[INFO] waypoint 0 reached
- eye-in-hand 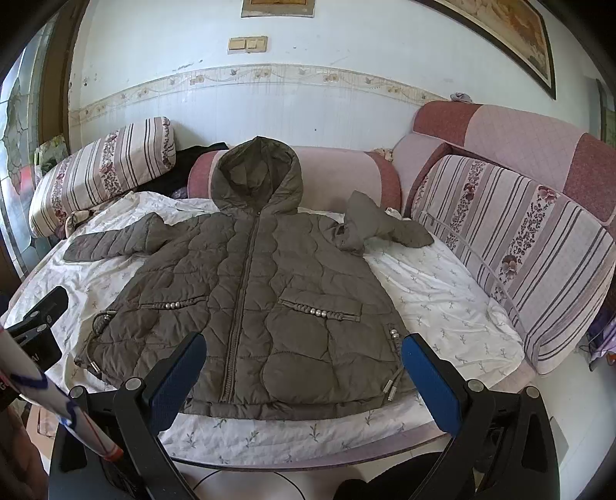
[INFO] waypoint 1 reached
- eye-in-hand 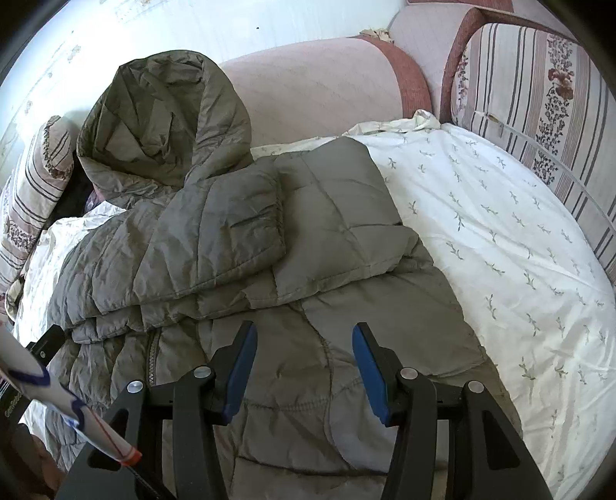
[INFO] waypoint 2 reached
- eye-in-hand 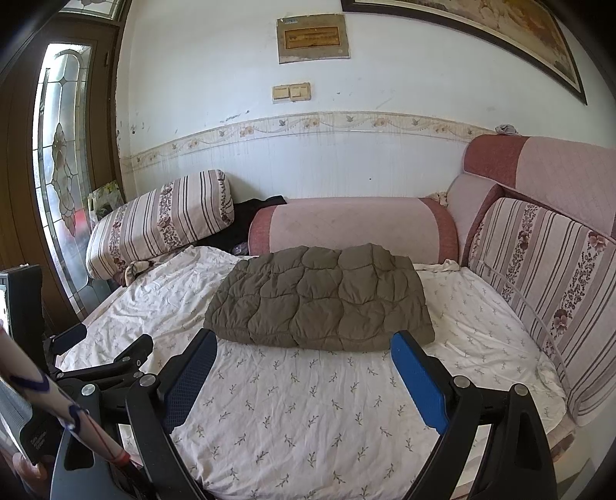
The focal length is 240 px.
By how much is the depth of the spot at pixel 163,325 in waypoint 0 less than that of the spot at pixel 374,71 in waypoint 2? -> 43.3 centimeters
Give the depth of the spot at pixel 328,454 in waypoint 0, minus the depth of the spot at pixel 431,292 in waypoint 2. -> -41.5 centimeters
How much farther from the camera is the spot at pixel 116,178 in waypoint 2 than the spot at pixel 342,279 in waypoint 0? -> 51.1 centimeters
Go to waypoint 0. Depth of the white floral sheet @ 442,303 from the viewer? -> 46.6 centimeters
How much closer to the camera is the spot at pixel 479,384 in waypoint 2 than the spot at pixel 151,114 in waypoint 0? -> 45.4 centimeters
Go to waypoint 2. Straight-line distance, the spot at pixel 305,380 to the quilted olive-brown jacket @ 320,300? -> 18.1 centimeters
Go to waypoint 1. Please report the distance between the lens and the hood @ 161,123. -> 27.5 centimeters
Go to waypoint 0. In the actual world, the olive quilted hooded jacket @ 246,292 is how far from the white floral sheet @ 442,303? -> 42.1 centimeters
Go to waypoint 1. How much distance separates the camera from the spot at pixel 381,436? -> 11.0 centimeters
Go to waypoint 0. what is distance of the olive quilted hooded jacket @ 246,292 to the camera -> 42.3 centimeters
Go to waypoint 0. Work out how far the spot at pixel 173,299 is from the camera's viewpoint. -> 38.4 centimeters
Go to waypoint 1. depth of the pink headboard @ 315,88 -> 34.8 centimeters
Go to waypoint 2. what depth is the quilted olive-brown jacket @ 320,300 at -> 52.8 centimeters
